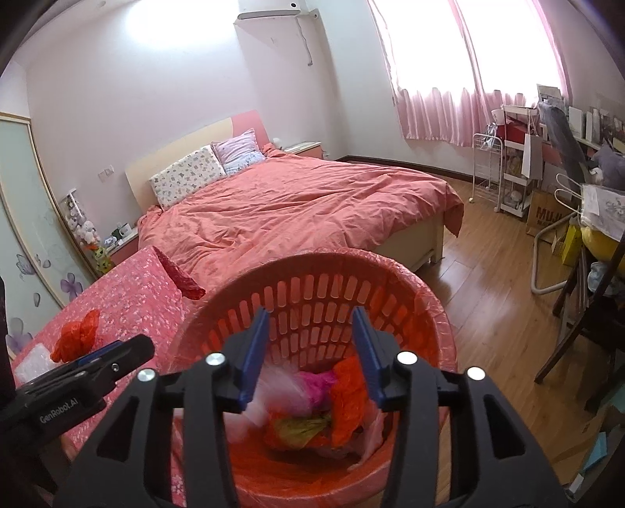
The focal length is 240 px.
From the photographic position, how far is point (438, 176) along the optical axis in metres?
2.077

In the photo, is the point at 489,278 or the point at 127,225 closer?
the point at 489,278

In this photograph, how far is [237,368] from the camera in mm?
73

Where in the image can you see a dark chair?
(586, 313)

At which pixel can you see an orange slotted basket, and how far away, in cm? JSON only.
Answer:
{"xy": [313, 281], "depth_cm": 31.0}

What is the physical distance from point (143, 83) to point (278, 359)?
2641mm

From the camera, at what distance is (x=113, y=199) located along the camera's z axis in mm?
1706

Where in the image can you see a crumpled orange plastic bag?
(76, 338)

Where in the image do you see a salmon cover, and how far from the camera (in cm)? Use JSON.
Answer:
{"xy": [297, 203], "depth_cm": 108.1}

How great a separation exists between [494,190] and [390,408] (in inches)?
86.78

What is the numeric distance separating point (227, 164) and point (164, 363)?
2.162 m

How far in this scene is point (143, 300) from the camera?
0.950 feet

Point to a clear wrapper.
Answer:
(33,362)

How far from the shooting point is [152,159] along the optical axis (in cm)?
176.5

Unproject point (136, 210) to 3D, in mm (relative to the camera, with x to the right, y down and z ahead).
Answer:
(-1735, -452, 1897)

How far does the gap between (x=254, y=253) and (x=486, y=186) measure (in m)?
2.017

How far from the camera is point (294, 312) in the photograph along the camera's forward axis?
0.335 meters

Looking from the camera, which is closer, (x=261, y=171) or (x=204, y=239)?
(x=204, y=239)

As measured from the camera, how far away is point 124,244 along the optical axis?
162.6 centimetres

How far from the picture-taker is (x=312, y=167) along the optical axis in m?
1.524

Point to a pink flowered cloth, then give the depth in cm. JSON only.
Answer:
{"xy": [133, 289], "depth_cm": 32.2}

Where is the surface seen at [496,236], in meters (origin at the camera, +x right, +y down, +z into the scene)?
(1.188, -0.126, 1.201)

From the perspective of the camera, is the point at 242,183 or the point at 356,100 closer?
the point at 242,183
